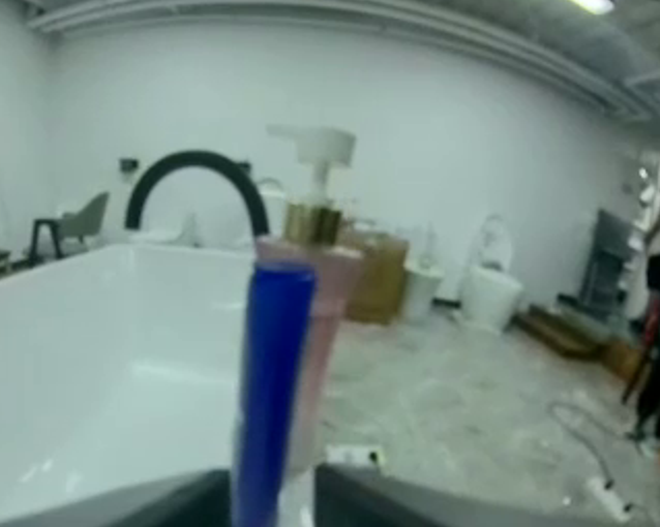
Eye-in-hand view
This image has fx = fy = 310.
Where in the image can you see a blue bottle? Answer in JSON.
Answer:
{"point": [276, 389]}
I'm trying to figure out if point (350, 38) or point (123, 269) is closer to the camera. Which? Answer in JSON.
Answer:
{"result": "point (123, 269)"}
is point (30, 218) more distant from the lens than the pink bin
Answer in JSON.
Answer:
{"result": null}
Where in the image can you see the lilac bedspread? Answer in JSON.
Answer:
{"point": null}
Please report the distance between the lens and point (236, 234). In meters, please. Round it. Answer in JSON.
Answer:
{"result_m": 2.8}
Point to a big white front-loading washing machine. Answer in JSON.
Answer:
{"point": null}
